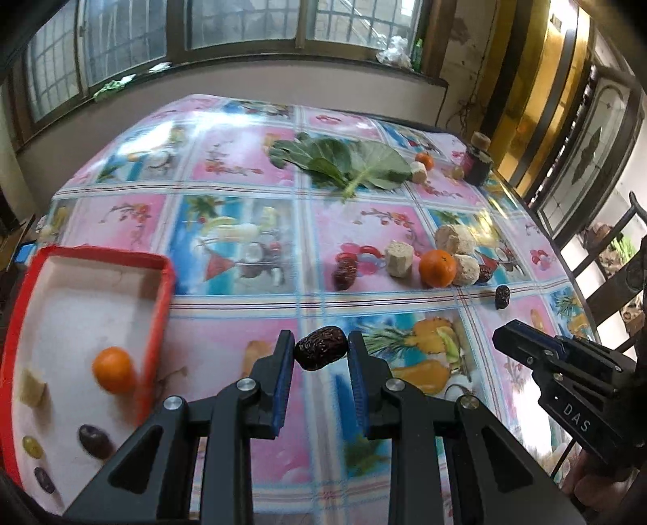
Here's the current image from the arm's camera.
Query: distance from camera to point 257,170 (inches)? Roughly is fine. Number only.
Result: 11
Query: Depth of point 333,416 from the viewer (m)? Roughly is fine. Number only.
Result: 0.14
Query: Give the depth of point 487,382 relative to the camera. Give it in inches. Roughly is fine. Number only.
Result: 6
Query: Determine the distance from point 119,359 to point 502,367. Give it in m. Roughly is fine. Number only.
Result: 0.30
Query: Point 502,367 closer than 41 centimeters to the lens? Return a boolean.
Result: true
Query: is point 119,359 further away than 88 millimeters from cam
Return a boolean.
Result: true
